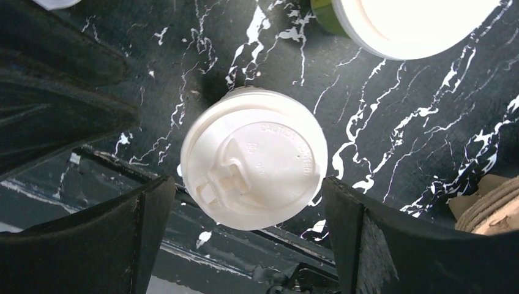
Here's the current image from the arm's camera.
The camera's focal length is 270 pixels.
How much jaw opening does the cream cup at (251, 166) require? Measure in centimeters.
8.4cm

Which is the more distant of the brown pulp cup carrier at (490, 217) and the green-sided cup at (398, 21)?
The brown pulp cup carrier

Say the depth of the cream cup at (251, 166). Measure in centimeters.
15.0cm

